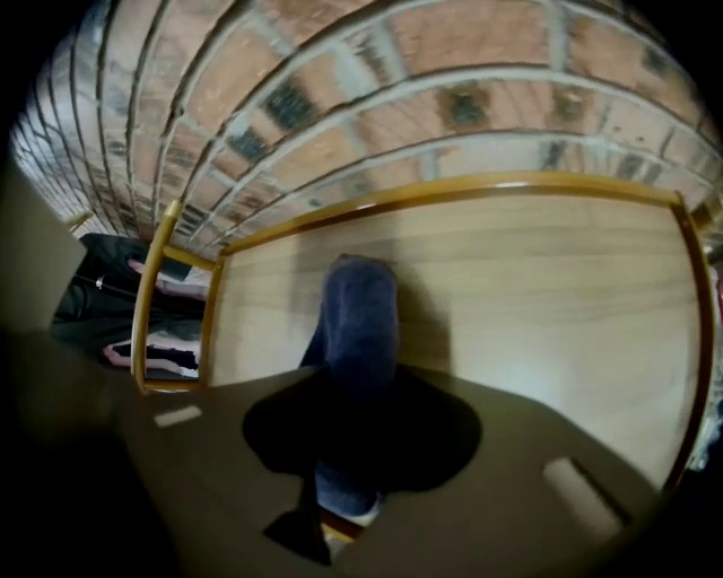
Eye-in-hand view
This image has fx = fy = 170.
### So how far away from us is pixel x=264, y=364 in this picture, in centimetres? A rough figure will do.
16 cm

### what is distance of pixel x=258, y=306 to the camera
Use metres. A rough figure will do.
0.19 m

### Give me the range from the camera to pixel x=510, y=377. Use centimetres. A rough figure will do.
7 cm

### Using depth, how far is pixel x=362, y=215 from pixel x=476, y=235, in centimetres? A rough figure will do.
9 cm

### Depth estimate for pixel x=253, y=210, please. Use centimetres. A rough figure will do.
25 cm

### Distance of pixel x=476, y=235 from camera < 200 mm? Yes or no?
Yes

